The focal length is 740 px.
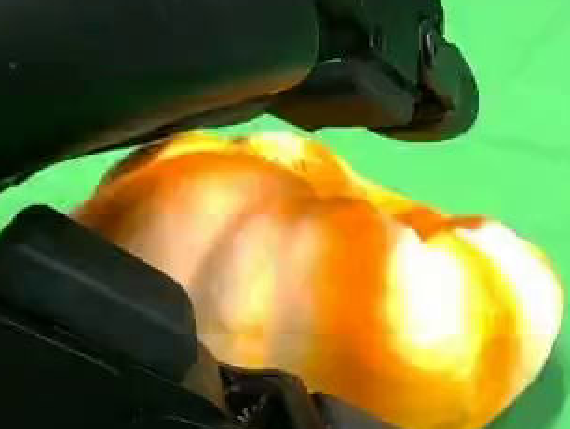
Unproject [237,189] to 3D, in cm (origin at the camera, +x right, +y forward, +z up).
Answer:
(-0.7, 11.9, 0.4)

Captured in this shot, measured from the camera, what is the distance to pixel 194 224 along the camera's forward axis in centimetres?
11.6

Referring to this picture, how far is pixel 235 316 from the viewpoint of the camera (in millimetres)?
113

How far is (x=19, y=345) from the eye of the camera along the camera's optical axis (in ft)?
0.249

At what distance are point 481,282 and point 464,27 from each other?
0.281m

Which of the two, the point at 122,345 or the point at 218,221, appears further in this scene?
the point at 218,221

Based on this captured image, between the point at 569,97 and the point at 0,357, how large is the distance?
0.868ft

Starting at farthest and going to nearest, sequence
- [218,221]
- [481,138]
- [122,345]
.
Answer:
[481,138] > [218,221] > [122,345]

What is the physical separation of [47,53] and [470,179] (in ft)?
0.626

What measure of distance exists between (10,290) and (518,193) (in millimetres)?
181

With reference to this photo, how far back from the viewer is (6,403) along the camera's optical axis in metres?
0.077

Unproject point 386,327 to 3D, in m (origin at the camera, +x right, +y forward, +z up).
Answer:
(0.016, 0.113, -0.018)

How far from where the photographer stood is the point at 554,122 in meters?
0.272

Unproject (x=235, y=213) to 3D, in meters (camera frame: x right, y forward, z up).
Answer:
(-0.008, 0.117, 0.000)

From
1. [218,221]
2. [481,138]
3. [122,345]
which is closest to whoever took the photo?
[122,345]

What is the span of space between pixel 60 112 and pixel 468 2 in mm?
386

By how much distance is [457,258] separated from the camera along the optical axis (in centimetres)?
12.5

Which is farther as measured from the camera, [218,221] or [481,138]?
[481,138]

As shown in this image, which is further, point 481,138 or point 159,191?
point 481,138

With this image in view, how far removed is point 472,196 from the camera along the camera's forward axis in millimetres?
227

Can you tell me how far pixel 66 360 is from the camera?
0.077 metres

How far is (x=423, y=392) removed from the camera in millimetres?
115
